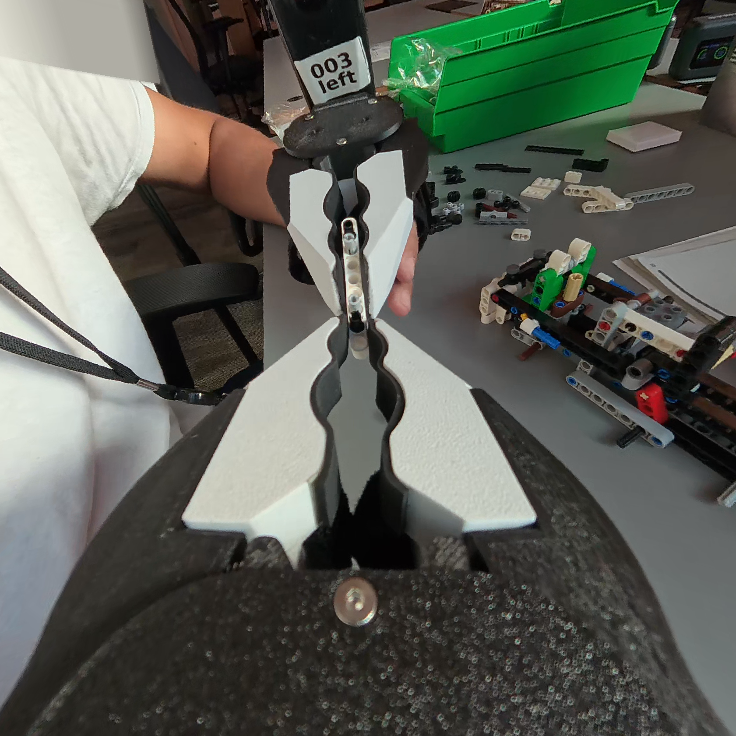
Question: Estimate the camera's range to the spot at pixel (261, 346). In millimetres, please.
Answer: ~1331mm

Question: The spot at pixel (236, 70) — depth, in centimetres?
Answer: ~265.2cm

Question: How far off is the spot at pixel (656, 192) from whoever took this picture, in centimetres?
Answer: ~31.6cm

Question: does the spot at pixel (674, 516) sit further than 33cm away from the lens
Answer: no

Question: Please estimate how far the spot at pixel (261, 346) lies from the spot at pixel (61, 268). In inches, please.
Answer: ~43.7in

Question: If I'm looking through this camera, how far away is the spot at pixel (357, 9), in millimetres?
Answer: ~169mm

